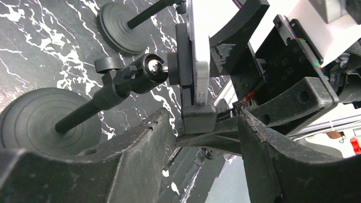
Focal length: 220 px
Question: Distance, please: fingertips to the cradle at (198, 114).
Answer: The cradle at (198, 114) is 0.8 cm away.

